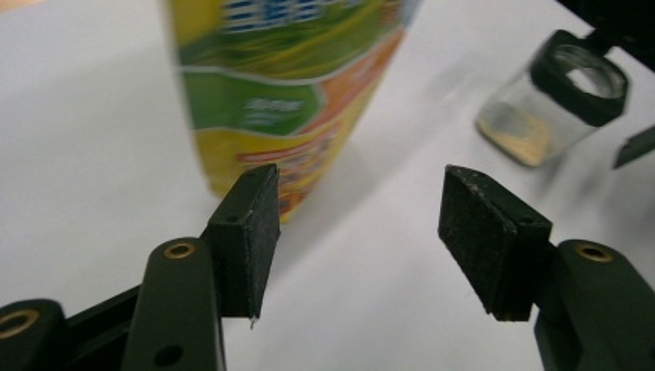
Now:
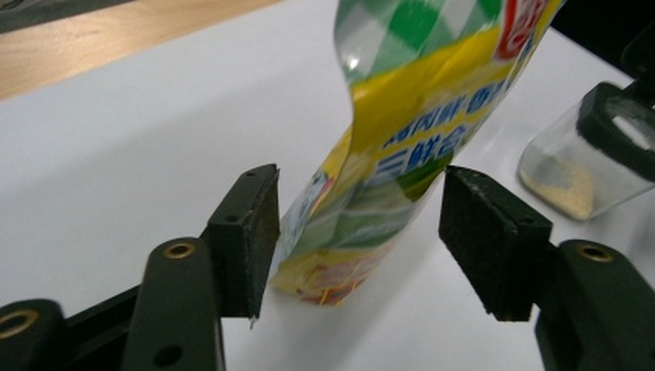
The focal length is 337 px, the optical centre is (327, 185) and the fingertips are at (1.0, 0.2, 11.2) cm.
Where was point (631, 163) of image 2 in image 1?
[579, 110]
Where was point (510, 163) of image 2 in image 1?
[470, 111]
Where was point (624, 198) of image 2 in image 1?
[570, 143]
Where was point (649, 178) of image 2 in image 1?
[593, 124]
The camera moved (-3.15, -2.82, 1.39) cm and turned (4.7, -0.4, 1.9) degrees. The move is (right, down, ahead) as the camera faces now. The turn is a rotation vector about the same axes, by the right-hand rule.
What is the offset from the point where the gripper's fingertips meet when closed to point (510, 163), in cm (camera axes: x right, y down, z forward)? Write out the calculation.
Match in image 1: (470, 111)
Lens distortion: small
Without the rotation = (470, 111) rotated by (-4.7, 0.4, -1.9) degrees = (469, 135)
Disparity in x = 469 - 510 = -41 px
Pixels from centre = 469 - 327 = 142 px
Depth = (focal length · move right - pixels from centre · move ahead) / disparity = (337 · (-3.15) - 142 · 1.39) / (-41) = (-1061.55 - 197.38) / (-41) = -1258.93 / (-41) = 30.7 cm
Right of the camera ≈ 16.8 cm
Down from the camera ≈ -2.1 cm
Offset = (right, down, depth) - fingertips = (16.8, -2.1, 30.7) - (1.0, 0.2, 11.2) = (15.8, -2.3, 19.5) cm
Is that point where the fingertips would close? no
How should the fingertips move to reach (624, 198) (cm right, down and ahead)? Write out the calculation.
Match in image 1: (570, 143)
Lens distortion: small
Without the rotation = (570, 143) rotated by (-4.7, 0.4, -1.9) degrees = (571, 163)
Disparity in x = 571 - 624 = -53 px
Pixels from centre = 571 - 327 = 244 px
Depth = (focal length · move right - pixels from centre · move ahead) / disparity = (337 · (-3.15) - 244 · 1.39) / (-53) = (-1061.55 - 339.16) / (-53) = -1400.71 / (-53) = 26.4 cm
Right of the camera ≈ 23.6 cm
Down from the camera ≈ 1.0 cm
Offset = (right, down, depth) - fingertips = (23.6, 1.0, 26.4) - (1.0, 0.2, 11.2) = (22.6, 0.8, 15.2) cm
Is that point where the fingertips would close? no
